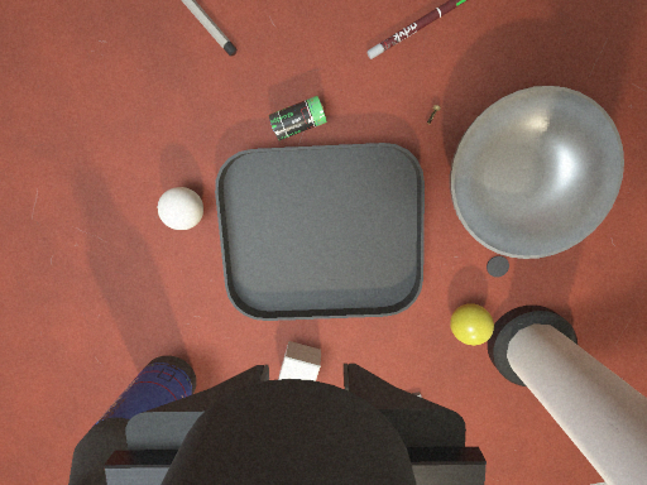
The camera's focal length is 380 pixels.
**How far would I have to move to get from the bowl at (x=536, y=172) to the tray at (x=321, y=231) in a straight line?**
It's about 225 mm.

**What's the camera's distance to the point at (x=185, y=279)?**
It's 418 mm away.

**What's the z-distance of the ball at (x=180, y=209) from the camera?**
359 mm, roughly.

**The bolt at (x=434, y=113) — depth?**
Around 372 mm.

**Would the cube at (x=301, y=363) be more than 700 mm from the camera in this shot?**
no

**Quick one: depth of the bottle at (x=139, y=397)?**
Maybe 362 mm.

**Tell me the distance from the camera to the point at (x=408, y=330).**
Estimated at 427 mm.

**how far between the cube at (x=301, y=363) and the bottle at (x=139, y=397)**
Somewhere around 157 mm.

